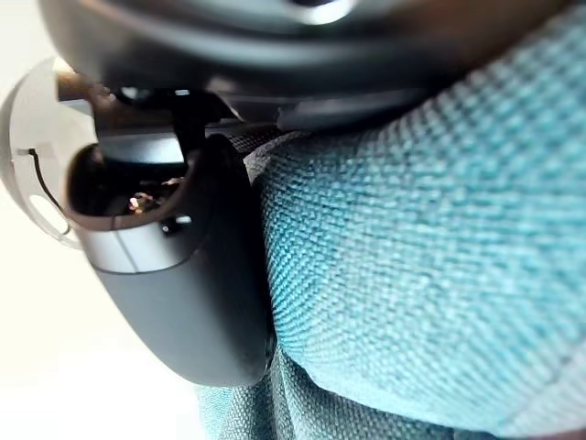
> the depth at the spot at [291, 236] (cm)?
The depth is 6 cm.
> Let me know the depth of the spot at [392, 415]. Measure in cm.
It's 7 cm away.
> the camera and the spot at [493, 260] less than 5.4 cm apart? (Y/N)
Y
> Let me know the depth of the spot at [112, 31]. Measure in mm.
It's roughly 40 mm from the lens.
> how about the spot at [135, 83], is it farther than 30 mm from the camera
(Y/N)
Y
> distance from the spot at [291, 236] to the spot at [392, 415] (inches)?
~2 in
